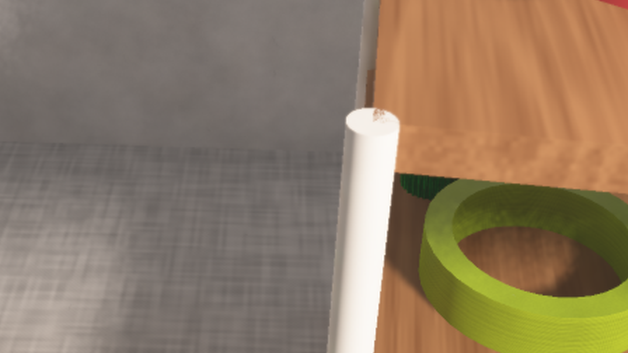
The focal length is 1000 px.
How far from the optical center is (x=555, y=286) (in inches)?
17.04

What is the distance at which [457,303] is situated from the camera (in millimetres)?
401

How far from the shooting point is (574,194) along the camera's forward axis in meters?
0.449

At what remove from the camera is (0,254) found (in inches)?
28.09
